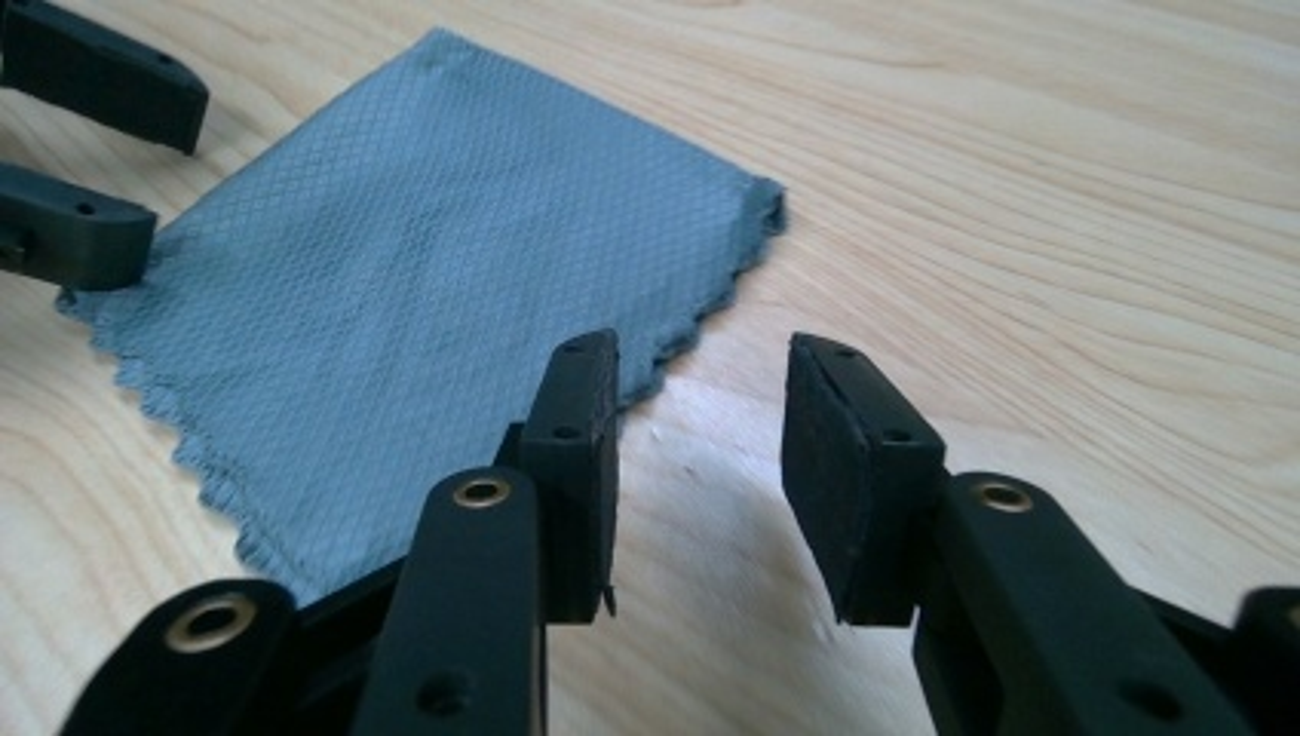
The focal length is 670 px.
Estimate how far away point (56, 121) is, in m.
0.197
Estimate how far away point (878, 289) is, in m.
0.144
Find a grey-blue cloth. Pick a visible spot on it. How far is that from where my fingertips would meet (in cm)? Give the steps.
Where the fingertips would meet: pixel (701, 419), depth: about 11.2 cm
Grey-blue cloth: pixel (476, 219), depth: about 15.8 cm
Forward = object depth - fingertip depth = 15.8 - 11.2 = 4.6 cm
Right of the fingertips: about -5.0 cm
Down from the fingertips: about -4.4 cm
Total distance = sqrt(forward^2 + right^2 + down^2) = sqrt(4.6^2 + (-5.0)^2 + (-4.4)^2) = 8.1 cm
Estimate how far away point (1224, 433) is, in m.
0.121
